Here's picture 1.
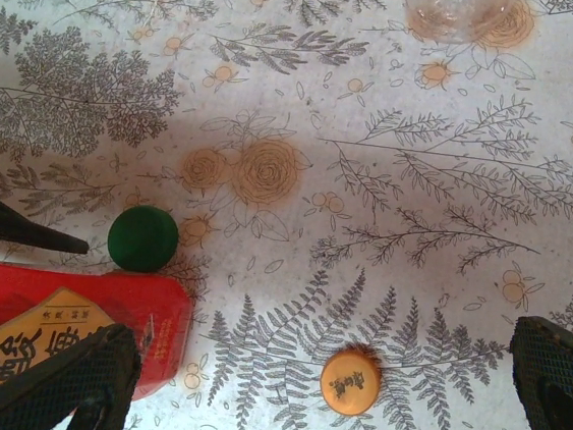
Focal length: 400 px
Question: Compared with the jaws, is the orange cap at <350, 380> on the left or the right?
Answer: Right.

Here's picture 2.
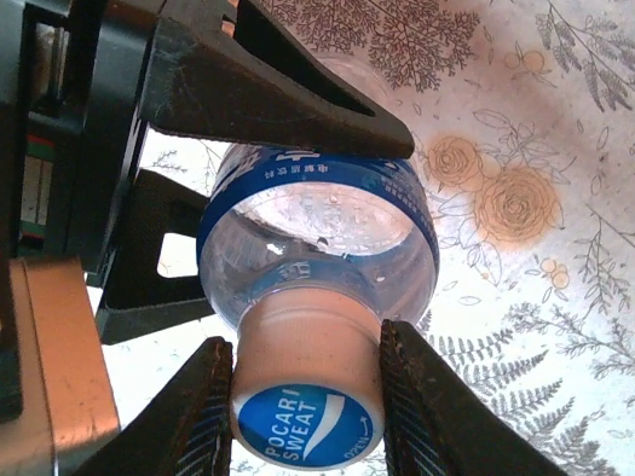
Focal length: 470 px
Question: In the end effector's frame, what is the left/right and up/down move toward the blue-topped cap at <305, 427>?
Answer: Roughly 0 millimeters to the right and 8 millimeters down.

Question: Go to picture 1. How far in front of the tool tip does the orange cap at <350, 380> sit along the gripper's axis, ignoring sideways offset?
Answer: About 64 millimeters along the axis.

